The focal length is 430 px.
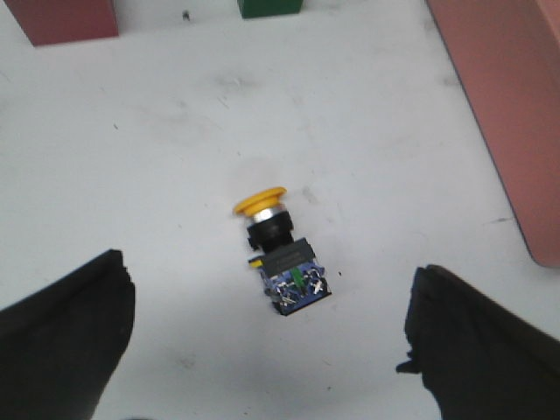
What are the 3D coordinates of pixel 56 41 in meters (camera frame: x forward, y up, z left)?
(0.311, 0.107, 0.161)

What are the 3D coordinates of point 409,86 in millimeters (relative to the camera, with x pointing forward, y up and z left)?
(346, 84, -104)

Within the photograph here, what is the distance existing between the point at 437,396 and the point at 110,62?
30.5 cm

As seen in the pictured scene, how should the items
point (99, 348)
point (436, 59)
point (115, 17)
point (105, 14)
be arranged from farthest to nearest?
point (436, 59) → point (115, 17) → point (105, 14) → point (99, 348)

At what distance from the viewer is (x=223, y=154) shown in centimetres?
30.7

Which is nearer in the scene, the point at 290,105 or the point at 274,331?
the point at 274,331

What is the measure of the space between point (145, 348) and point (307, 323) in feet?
0.33

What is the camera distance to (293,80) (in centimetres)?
33.3

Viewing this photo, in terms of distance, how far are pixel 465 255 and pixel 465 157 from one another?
76 mm

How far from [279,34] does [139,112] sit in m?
0.13

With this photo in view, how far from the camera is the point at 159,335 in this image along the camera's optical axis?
0.27 metres

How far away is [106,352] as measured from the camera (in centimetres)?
9.0

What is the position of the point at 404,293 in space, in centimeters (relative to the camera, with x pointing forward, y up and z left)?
(29.5, -7.1, -8.5)

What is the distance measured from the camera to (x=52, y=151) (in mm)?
289

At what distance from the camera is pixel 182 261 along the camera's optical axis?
28.1 cm

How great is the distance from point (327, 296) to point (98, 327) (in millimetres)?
218

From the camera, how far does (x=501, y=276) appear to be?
30.7 centimetres

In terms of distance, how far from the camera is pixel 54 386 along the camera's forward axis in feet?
0.24

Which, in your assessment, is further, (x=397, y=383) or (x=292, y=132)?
(x=292, y=132)

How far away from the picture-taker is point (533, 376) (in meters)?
0.07

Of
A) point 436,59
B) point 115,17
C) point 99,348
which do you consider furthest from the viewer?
point 436,59

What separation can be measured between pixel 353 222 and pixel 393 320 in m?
0.07

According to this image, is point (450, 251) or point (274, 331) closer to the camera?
point (274, 331)
